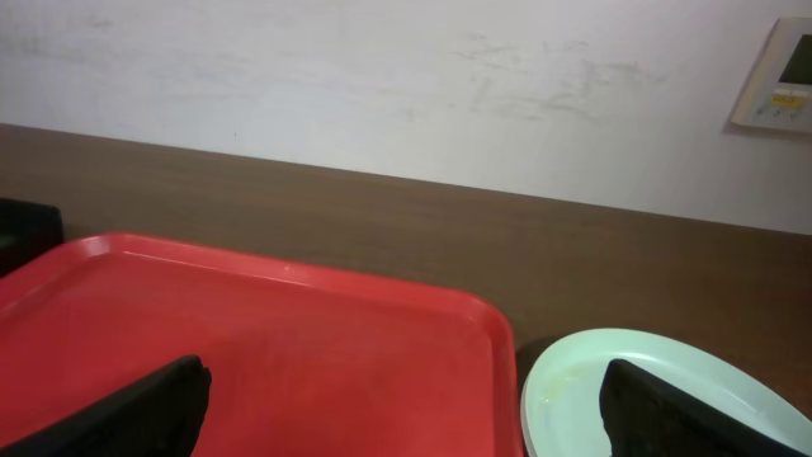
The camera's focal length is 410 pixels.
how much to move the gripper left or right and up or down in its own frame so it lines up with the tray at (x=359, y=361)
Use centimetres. left by 3 cm, then down by 15 cm
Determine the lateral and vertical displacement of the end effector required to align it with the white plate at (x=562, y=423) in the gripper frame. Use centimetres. right by 11 cm, then down by 16 cm
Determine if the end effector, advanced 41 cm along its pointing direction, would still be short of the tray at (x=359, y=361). no
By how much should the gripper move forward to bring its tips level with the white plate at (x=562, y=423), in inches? 5 in
